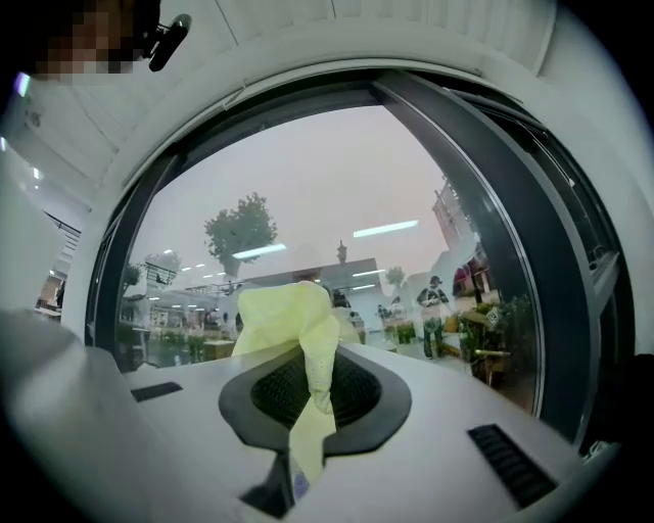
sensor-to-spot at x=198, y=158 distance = 93.6 centimetres
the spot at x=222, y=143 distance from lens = 90.5 centimetres
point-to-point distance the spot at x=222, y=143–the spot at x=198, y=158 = 26.2 centimetres
